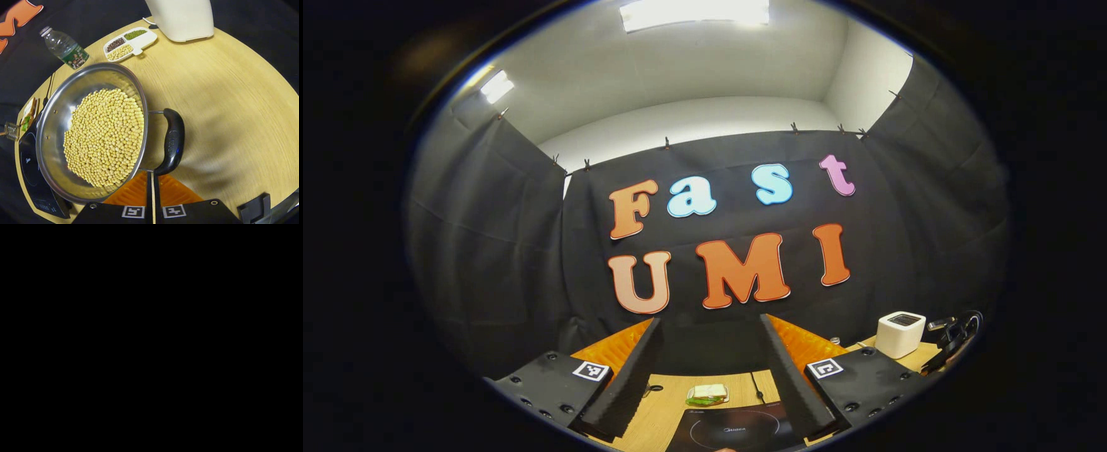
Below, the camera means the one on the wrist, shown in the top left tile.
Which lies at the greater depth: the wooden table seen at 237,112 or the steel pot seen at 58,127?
My answer is the steel pot.

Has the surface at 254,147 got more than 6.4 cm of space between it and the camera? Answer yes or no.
yes

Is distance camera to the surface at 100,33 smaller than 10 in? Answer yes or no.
no

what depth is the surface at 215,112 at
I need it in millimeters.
Around 163 mm.

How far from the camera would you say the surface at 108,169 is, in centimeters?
Roughly 16.2 cm.

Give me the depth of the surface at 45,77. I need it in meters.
Looks like 0.480 m.

